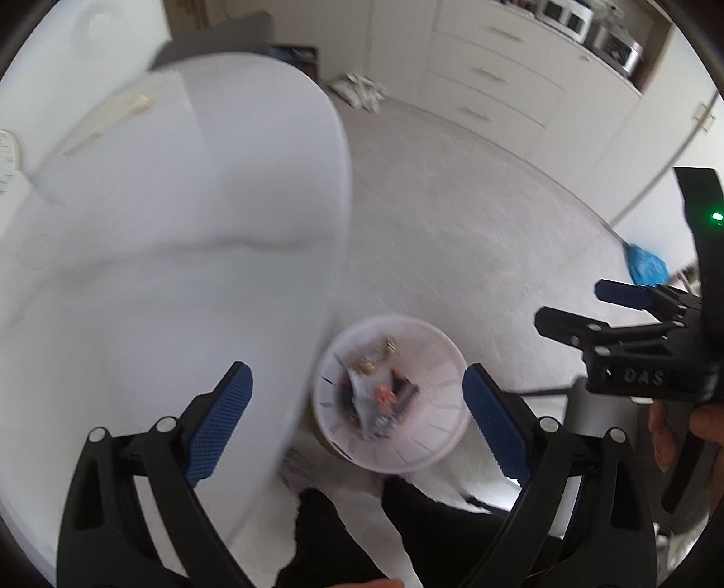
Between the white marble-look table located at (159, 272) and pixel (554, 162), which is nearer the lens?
white marble-look table located at (159, 272)
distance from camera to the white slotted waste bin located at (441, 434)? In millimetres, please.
405
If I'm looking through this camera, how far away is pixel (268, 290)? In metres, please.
0.211
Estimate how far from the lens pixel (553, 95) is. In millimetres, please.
928
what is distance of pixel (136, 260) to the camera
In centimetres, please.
22.0
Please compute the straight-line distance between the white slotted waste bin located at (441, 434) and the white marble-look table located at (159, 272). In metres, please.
0.455
